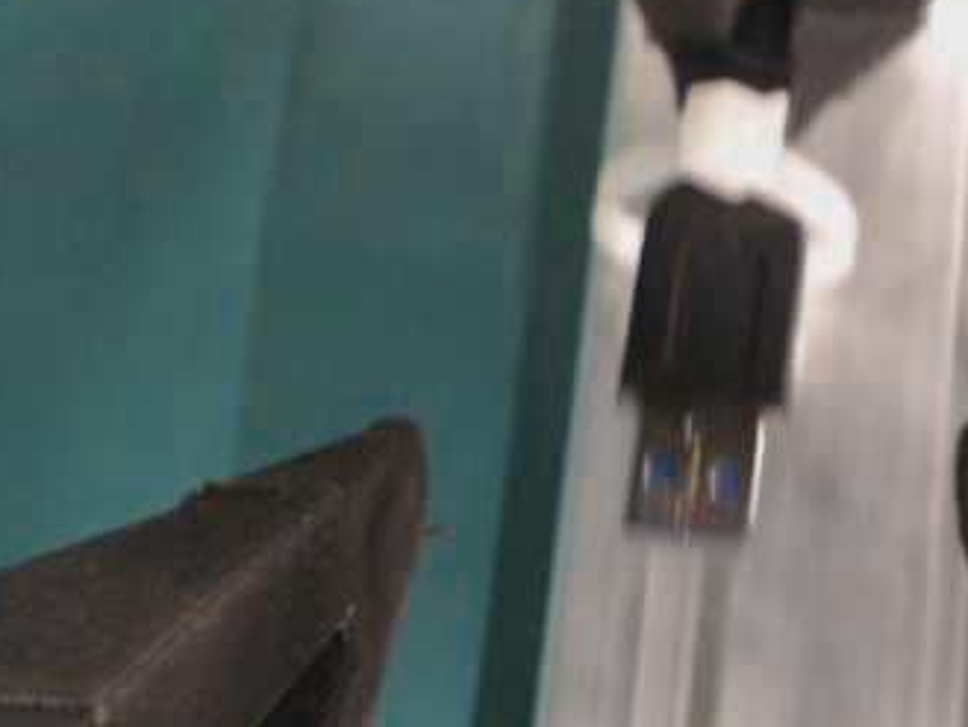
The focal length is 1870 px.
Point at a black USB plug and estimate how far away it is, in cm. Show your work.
Position in the image: (722, 263)
Edges: (681, 535), (732, 200)
Apparent span = √((732 - 681)² + (535 - 200)²) = 339 px
True span ≈ 2.8 cm
Distance = focal length · true span / apparent span = 1870 · 2.8 / 339 = 15.4 cm
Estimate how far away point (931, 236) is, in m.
0.219
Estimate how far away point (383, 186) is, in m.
0.237
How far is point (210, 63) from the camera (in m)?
0.241
